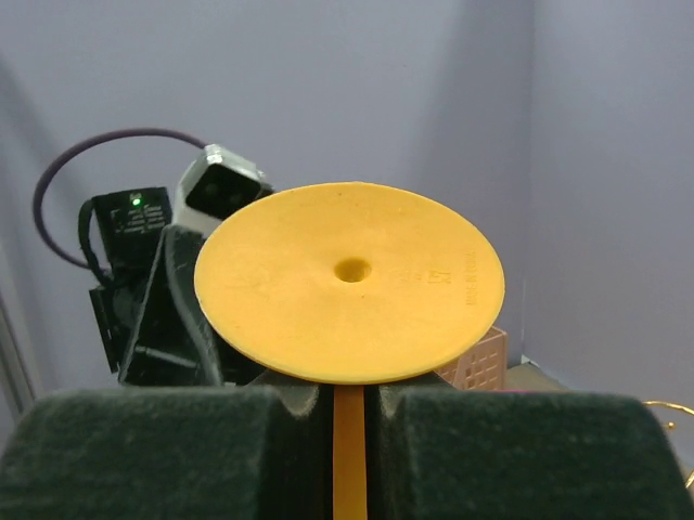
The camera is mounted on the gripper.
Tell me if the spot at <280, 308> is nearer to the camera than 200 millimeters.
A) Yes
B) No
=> A) Yes
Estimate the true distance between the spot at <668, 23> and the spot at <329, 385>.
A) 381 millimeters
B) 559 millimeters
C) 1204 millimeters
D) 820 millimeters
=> D) 820 millimeters
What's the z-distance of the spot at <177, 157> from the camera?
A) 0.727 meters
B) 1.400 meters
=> A) 0.727 meters
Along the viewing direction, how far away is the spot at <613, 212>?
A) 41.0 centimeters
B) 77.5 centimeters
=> B) 77.5 centimeters
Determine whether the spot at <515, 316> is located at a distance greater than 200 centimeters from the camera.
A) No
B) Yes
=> A) No
